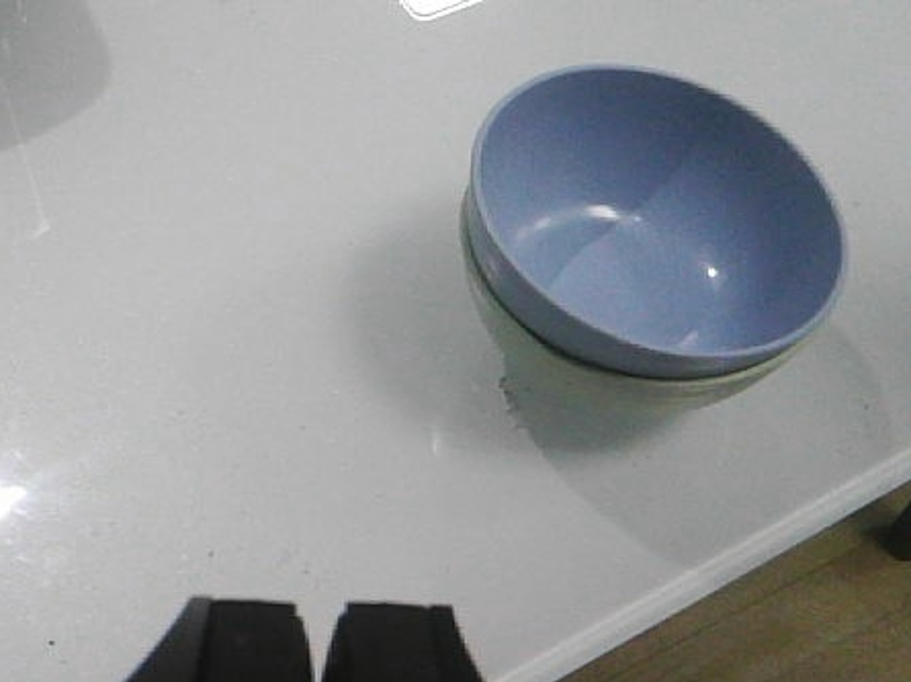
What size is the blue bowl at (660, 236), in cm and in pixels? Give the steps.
Real size ~ 12.9 cm
Edge pixels: (474, 167), (837, 288)
Apparent size = sqrt((837 - 474)**2 + (288 - 167)**2) = 383 px
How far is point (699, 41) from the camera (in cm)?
49.3
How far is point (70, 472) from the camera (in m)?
0.382
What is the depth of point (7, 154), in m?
0.464
